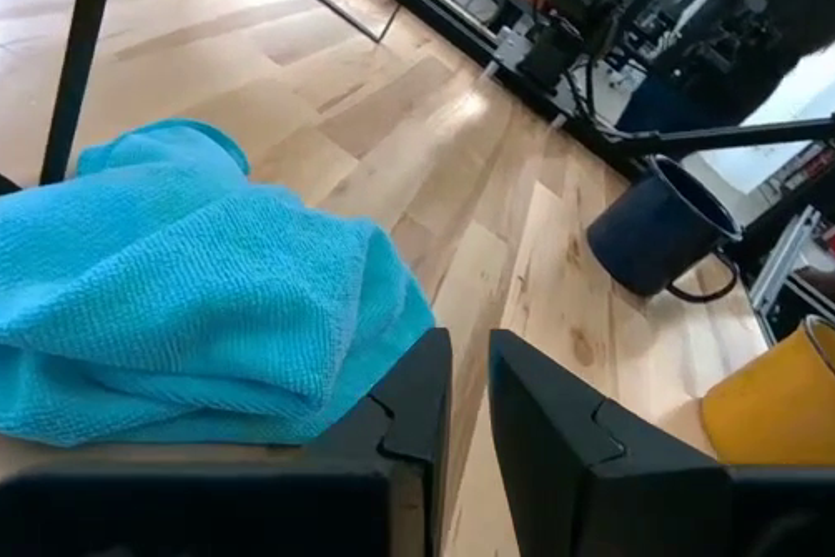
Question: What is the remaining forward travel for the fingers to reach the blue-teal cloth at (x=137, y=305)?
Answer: 4.7 centimetres.

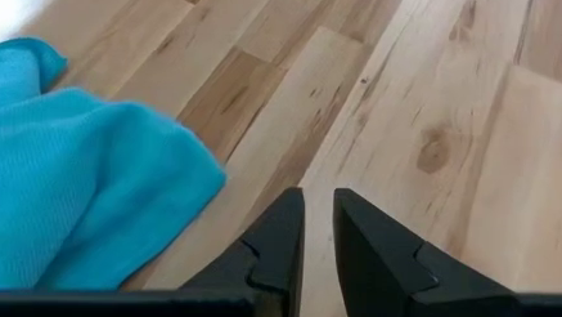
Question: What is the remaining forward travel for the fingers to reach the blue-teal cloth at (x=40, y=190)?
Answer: 6.7 centimetres.

